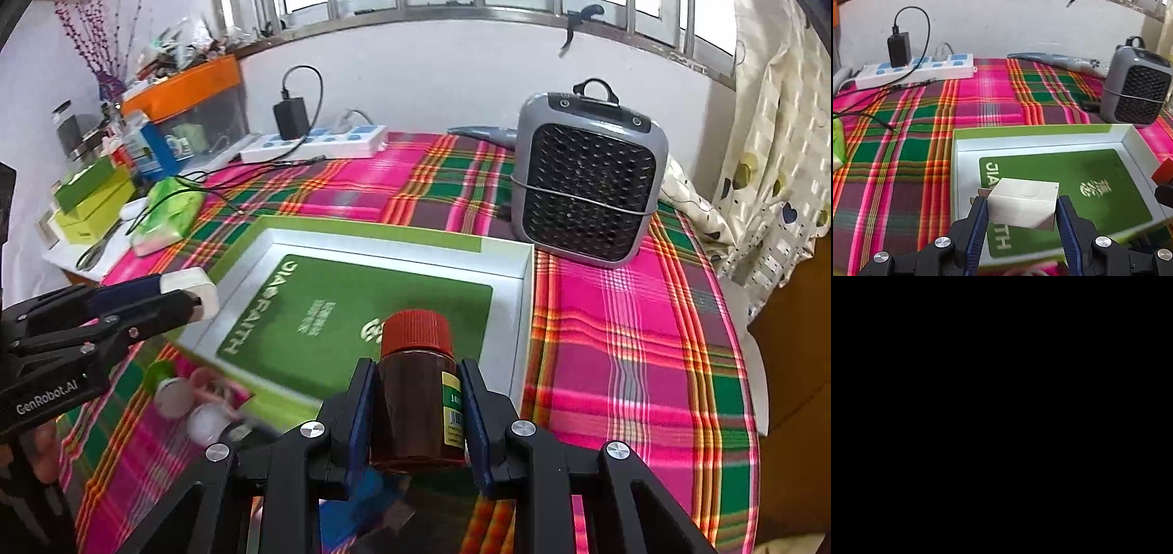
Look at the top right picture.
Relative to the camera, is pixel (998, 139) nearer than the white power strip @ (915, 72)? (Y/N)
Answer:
Y
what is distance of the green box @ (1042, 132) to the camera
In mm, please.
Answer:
244 mm
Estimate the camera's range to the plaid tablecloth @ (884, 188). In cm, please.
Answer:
20.3 cm
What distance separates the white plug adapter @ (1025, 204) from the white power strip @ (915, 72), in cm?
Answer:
35.2 cm
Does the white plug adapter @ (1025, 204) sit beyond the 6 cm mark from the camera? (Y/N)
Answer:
Y
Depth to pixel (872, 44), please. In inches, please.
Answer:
18.7 in
